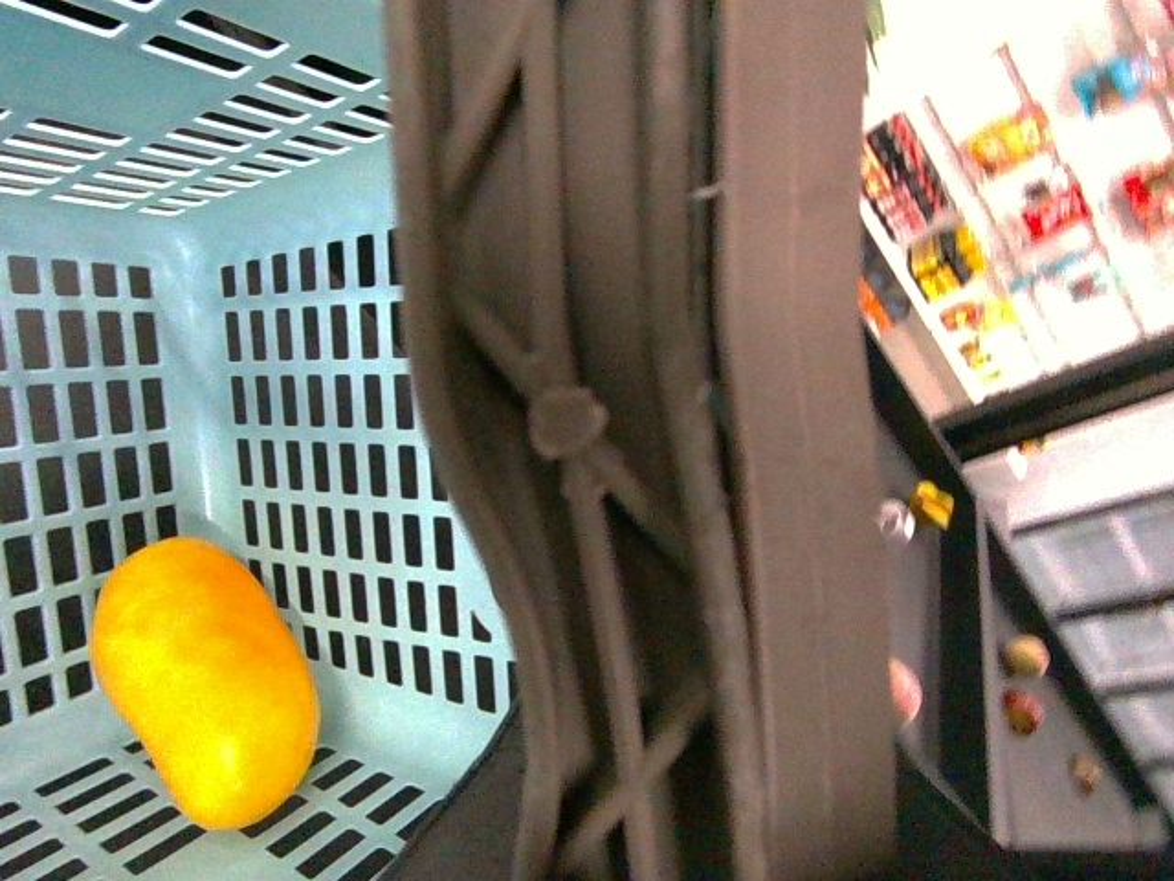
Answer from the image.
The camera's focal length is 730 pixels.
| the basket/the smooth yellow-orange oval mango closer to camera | smooth yellow-orange oval mango |
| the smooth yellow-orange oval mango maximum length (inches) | 4.2 |
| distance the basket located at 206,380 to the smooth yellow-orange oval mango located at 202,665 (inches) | 4.9 |
